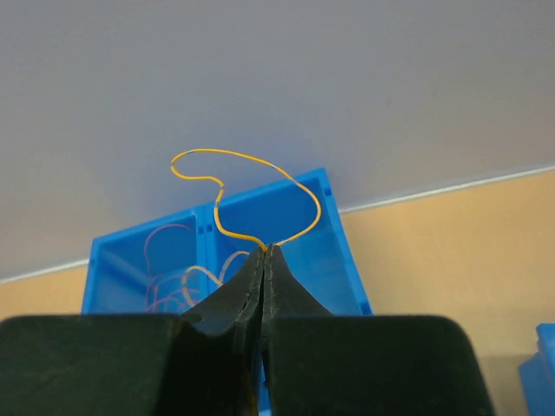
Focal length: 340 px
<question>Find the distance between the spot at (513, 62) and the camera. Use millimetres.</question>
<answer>About 326mm.</answer>
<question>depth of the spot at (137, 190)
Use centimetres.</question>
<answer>About 42.3cm.</answer>
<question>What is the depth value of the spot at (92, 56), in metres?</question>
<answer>About 0.283m.</answer>
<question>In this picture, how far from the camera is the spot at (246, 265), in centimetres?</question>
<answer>About 11.8cm.</answer>
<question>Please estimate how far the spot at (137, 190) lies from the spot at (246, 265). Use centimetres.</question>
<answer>About 34.9cm.</answer>
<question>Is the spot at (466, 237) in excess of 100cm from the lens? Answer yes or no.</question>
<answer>No.</answer>
